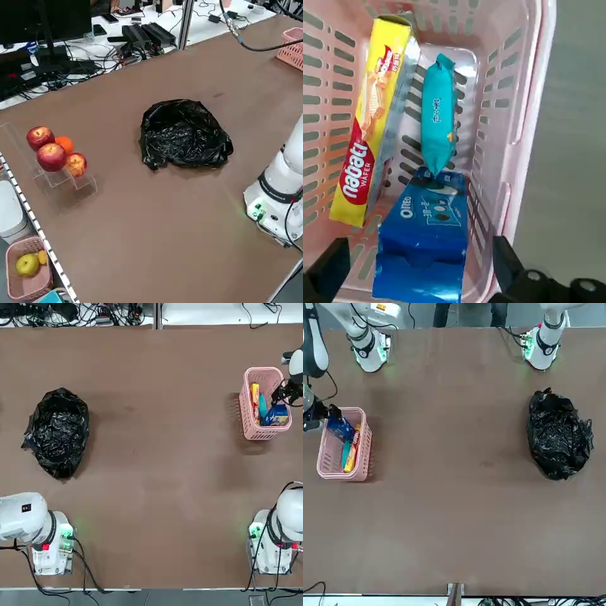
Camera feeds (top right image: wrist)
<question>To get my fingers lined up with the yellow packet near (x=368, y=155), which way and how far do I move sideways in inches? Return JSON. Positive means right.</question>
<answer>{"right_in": -2.1}</answer>
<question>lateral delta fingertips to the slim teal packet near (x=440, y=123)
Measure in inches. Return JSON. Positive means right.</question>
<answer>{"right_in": 0.5}</answer>
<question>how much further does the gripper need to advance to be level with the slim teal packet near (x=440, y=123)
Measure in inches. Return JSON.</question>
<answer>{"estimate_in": 4.8}</answer>
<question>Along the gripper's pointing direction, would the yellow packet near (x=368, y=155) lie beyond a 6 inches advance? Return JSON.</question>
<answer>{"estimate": false}</answer>
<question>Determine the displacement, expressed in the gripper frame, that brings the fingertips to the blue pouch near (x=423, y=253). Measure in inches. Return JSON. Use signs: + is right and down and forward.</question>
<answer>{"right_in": 0.0, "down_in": 0.4, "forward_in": 0.0}</answer>
